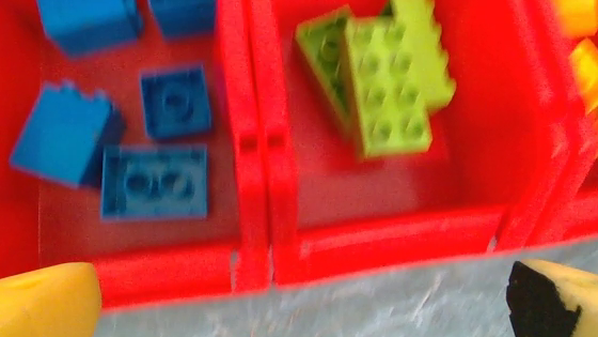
If a wiper moved rightward across the whole photo, which would it pass later, the green brick located at (382, 82) or the small blue studded plastic brick located at (176, 107)?
=> The green brick
Of the left or right border of the picture, which does the small blue studded plastic brick located at (176, 107) sit nearer to?
=> Left
